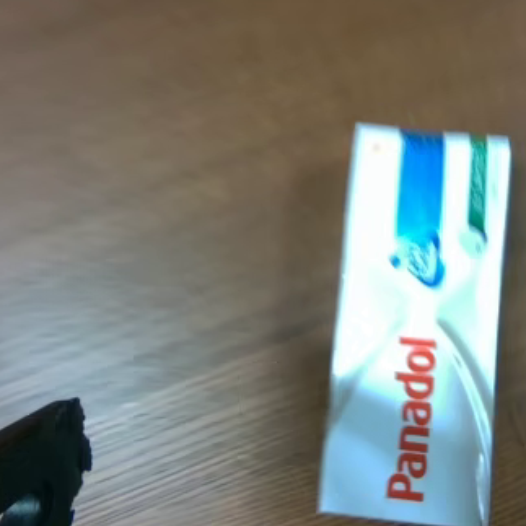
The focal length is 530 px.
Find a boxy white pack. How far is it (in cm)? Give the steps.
Location: (404, 469)
Edge pixels: (337, 319), (496, 333)
Span in pixels = √((496 - 337)² + (333 - 319)²) = 160 px
Real span ≈ 5.0 cm
Depth = focal length × real span / span in pixels = 530 × 5.0 / 160 = 16.6 cm
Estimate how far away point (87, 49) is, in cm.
20.6
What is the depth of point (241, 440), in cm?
17.9
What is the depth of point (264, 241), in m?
0.19
